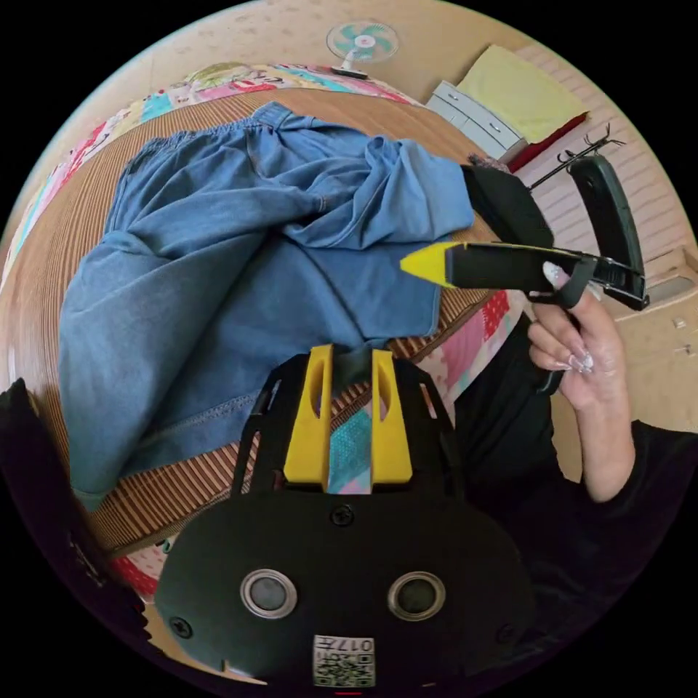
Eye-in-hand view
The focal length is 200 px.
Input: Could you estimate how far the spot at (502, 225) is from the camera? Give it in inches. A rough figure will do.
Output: It's 14 in away.
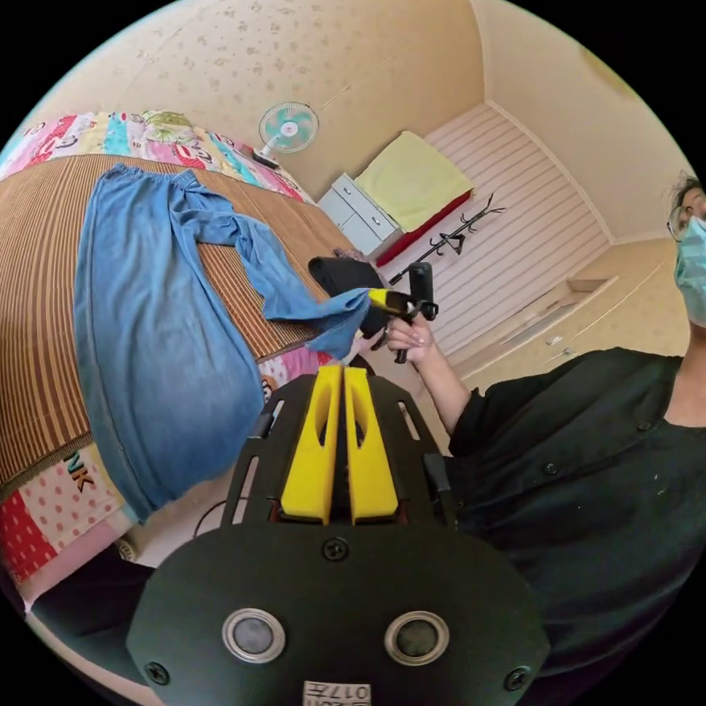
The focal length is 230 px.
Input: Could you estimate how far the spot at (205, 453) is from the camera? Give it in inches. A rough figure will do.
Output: It's 11 in away.
